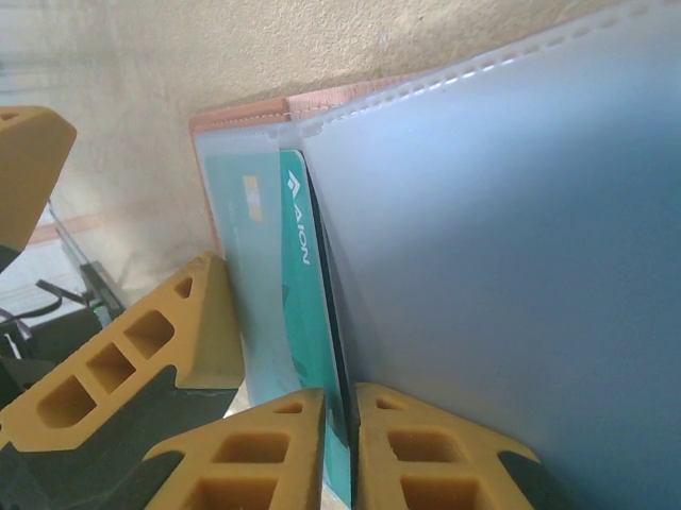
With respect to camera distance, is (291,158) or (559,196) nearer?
(559,196)

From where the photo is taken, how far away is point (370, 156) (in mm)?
71

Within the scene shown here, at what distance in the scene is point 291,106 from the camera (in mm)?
92

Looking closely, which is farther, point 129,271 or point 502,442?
point 129,271

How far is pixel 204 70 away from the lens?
0.384 ft

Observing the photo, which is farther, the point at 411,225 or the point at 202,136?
the point at 202,136

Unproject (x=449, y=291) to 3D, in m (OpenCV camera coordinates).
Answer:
(0.018, 0.006, 0.066)

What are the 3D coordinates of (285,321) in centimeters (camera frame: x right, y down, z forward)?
(-1.3, 1.7, 10.5)

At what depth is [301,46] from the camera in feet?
0.273

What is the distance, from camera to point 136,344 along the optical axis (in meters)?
0.105

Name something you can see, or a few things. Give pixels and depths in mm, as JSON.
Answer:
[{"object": "salmon-pink folding card holder", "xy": [319, 103], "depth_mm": 84}, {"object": "thin teal plastic credit card", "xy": [301, 308], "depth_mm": 97}]

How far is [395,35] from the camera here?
6.6 cm

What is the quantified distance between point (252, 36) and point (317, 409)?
0.082m

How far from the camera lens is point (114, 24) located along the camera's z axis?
0.160 m

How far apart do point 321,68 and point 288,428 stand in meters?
0.067

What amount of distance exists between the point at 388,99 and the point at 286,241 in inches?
1.55

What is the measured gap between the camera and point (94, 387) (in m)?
0.097

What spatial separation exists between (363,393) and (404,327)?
0.018 metres
